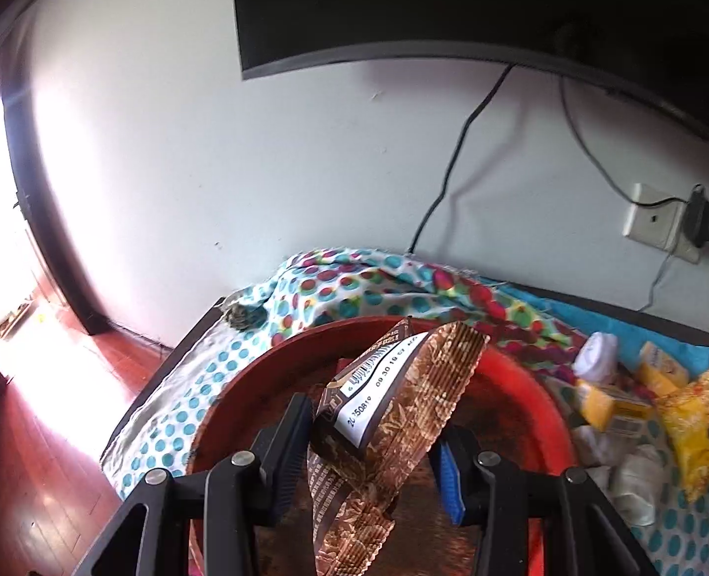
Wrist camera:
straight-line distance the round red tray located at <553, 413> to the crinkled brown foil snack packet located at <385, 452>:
211 millimetres
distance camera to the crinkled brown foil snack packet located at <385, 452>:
84 millimetres
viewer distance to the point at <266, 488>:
62 millimetres
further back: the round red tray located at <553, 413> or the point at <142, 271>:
The point at <142, 271>
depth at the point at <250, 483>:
63 millimetres
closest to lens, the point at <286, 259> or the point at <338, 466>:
The point at <338, 466>
